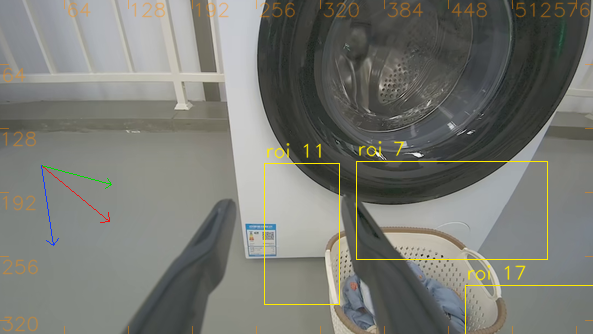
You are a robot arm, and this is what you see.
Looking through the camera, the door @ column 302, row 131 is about 42.4 cm away.
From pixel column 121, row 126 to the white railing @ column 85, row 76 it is 25.9 cm.
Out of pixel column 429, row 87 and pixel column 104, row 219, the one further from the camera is pixel column 104, row 219.
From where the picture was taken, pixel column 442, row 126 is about 48.4 cm away.
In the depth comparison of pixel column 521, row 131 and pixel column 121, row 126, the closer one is pixel column 521, row 131.
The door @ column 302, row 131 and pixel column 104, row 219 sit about 64.1 cm from each other.
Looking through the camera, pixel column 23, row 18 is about 97.6 cm away.
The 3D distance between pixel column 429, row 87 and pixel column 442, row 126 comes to 7.4 cm.
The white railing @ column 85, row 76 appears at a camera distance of 112.8 cm.
